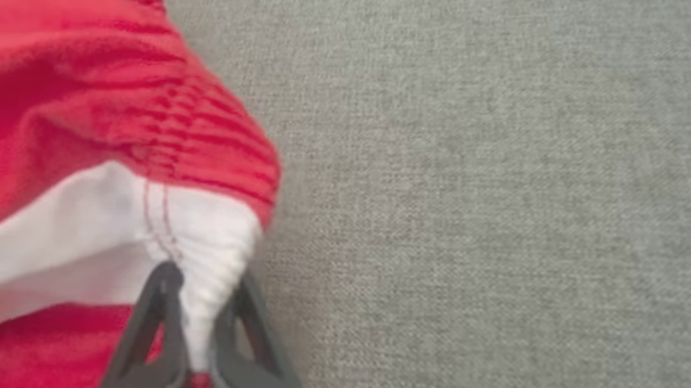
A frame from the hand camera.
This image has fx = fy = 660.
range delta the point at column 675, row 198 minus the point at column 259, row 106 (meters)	-0.028
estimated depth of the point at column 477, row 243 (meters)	0.136
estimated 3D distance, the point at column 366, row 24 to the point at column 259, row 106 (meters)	0.041
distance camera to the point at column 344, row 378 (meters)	0.121
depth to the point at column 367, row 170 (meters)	0.151
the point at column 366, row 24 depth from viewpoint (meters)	0.186
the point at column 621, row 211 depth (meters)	0.139
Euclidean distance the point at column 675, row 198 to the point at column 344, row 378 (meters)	0.074
